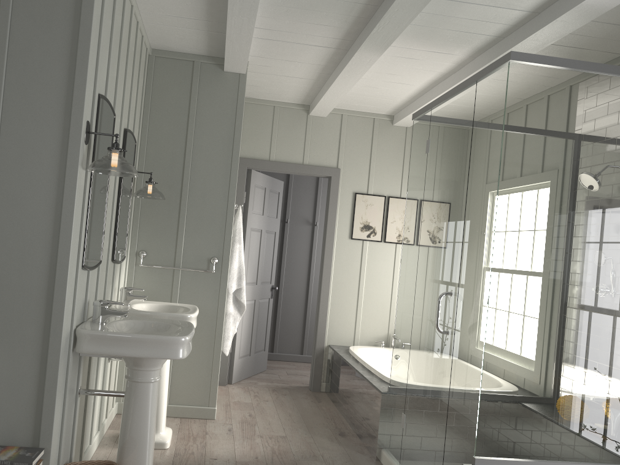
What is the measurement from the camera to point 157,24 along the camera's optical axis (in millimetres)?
3602

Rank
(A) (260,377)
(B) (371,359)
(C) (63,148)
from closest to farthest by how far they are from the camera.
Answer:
(C) (63,148) → (B) (371,359) → (A) (260,377)

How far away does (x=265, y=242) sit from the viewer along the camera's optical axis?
570cm

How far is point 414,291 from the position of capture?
343cm

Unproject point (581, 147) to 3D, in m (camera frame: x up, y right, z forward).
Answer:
(0.40, 1.26, 2.63)

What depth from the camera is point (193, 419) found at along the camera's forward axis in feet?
13.4

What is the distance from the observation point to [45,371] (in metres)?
2.27

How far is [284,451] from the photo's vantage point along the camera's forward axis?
11.9 ft

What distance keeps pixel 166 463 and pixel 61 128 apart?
6.80ft

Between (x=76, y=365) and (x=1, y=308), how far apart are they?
531 mm

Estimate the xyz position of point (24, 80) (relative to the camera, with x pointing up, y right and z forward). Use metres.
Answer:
(0.66, -1.24, 2.28)

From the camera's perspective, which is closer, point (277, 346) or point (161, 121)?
point (161, 121)

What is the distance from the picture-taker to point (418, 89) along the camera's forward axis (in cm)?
462

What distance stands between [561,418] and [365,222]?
3039 mm

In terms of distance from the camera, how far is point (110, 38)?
8.97ft

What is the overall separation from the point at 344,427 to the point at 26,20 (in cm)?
350

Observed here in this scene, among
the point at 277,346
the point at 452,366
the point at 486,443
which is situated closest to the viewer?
the point at 486,443

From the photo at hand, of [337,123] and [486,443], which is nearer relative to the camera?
[486,443]

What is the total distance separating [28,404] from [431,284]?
2.17m

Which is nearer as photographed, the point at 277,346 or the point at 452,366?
the point at 452,366

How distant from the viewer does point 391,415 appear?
3.61m

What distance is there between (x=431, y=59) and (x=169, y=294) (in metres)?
2.57

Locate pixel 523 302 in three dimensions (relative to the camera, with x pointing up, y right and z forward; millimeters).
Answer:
(-323, 980, 2571)
